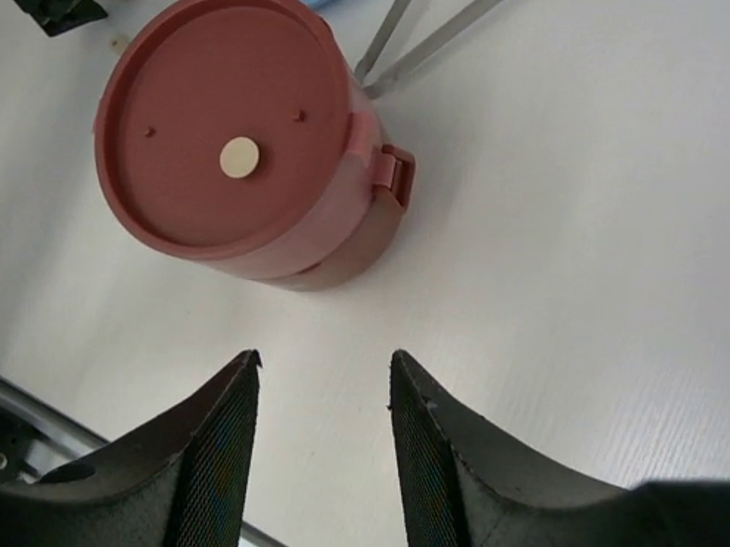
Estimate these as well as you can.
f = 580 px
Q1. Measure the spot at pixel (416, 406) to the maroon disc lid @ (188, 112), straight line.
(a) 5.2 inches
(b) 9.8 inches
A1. b

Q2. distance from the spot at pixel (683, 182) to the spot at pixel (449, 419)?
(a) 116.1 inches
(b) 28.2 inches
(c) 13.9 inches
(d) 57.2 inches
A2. c

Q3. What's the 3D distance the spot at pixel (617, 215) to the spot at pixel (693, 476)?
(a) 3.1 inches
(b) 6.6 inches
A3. b

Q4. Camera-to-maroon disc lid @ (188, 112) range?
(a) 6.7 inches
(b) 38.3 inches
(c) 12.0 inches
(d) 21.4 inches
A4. c

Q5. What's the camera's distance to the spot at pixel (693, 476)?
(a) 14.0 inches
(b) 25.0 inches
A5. a

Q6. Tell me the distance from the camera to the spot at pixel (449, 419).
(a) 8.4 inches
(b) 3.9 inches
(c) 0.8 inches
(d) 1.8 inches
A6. b

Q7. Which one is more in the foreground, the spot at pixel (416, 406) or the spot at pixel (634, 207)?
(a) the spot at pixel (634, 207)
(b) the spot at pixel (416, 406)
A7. b

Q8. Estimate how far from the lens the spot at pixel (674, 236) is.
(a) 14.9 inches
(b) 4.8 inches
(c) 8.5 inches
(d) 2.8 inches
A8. a

